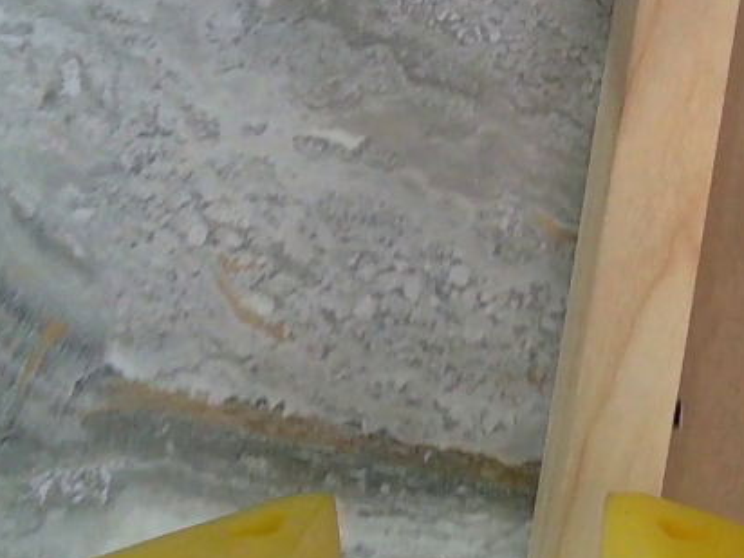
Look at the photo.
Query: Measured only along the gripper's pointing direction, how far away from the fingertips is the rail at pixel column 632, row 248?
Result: approx. 29mm
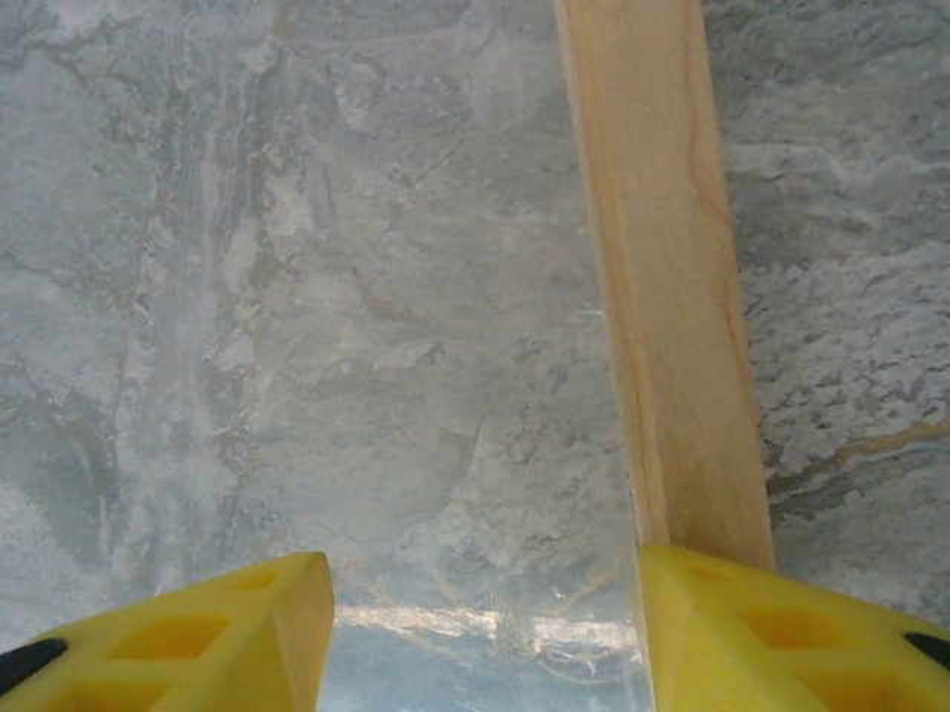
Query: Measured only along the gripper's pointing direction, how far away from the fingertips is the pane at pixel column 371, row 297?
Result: approx. 44mm
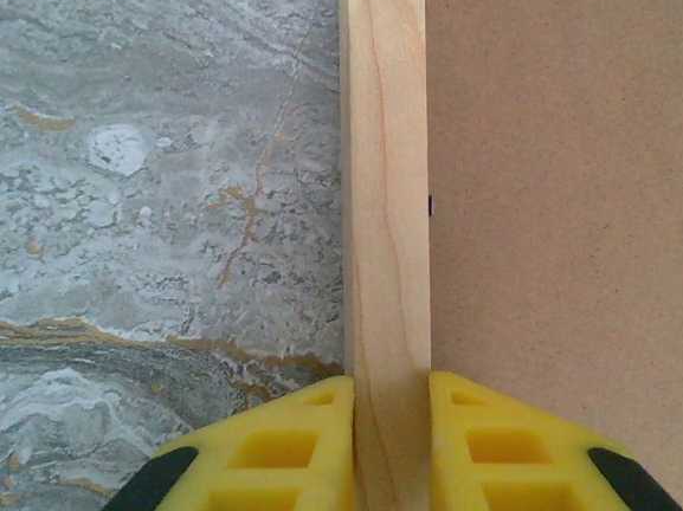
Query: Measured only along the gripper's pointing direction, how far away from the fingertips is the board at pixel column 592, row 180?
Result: approx. 38mm
